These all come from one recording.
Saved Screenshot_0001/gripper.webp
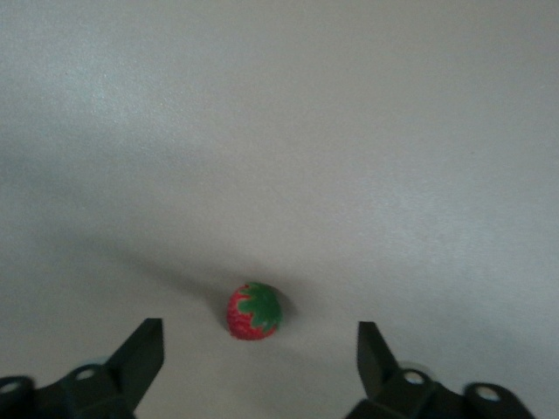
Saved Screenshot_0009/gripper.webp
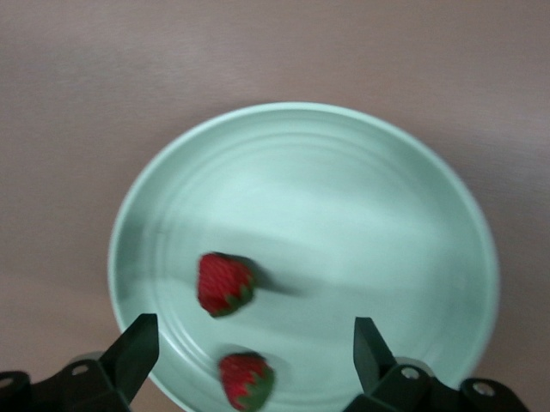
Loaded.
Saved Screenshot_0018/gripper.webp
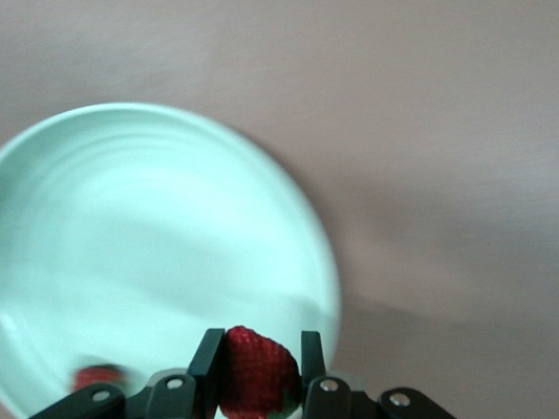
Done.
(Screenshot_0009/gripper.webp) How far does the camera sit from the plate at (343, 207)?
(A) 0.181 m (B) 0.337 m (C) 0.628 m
A
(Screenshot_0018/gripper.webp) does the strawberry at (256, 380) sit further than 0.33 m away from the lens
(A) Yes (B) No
B
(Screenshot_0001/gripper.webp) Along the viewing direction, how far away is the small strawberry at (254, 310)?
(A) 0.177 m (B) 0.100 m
A
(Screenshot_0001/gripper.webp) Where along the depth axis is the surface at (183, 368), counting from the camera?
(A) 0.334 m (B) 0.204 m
B
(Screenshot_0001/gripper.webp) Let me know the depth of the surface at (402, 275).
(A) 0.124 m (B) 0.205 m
B
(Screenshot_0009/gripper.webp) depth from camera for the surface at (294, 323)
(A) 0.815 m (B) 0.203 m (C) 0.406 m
B
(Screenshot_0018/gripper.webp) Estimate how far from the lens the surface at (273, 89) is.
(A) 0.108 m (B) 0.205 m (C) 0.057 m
B
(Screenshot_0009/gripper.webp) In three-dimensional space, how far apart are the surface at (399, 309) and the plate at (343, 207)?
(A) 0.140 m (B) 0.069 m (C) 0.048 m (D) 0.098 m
B
